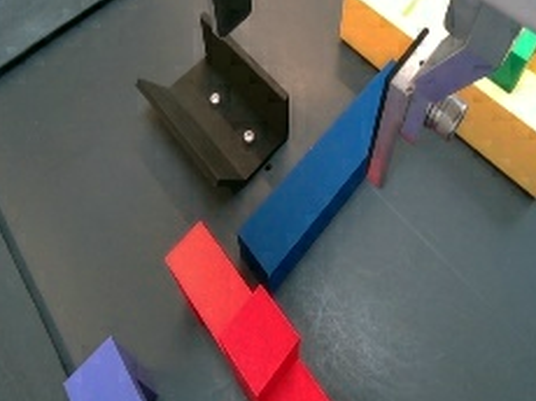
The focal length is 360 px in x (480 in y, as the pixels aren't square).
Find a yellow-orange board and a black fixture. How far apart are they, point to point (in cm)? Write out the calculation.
Yellow-orange board: pixel (383, 15), depth: about 35.3 cm
Black fixture: pixel (217, 117), depth: about 36.0 cm
Difference across the image: about 17.8 cm
Depth difference = 36.0 - 35.3 = 0.7 cm
Distance = sqrt(difference across the image^2 + depth difference^2) = sqrt(17.8^2 + 0.7^2) = 17.8 cm
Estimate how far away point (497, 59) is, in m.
0.09
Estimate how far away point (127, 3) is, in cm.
44.3
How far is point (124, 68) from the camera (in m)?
0.40
